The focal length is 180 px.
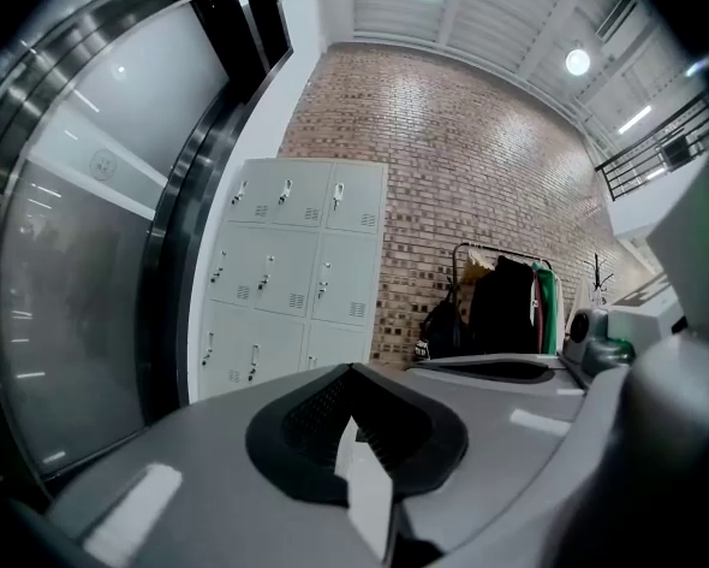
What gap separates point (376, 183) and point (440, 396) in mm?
1027

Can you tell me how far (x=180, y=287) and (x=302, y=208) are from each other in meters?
0.716

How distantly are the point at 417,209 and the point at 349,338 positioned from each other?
1114 millimetres

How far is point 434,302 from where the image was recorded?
49.76 inches

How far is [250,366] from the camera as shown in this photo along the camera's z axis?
78.0cm

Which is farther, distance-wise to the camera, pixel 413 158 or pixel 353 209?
pixel 413 158

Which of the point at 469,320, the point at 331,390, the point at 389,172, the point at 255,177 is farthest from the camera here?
the point at 389,172

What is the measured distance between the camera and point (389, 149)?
4.565ft

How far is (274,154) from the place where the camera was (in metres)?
1.305

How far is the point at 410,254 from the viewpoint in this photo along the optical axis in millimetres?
1295

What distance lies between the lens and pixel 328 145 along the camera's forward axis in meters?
1.380

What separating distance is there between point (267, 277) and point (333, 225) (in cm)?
41.6

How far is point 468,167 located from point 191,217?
7.175 feet

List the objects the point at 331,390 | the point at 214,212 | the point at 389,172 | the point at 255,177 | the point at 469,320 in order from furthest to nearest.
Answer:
the point at 389,172 → the point at 469,320 → the point at 255,177 → the point at 214,212 → the point at 331,390

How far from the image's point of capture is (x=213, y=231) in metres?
0.821

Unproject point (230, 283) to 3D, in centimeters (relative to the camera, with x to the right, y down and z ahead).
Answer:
(-64.2, -0.1, 82.2)

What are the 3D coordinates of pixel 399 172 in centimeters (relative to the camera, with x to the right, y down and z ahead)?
(38.7, -93.5, 136.8)

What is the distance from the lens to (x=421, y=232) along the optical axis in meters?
1.316

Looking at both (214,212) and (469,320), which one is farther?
(469,320)

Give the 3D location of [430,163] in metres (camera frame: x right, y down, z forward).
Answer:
(0.698, -1.084, 1.393)

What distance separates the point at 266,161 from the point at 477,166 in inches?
74.05

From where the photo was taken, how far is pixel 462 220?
1.345 m

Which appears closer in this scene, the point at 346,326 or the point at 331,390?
the point at 331,390
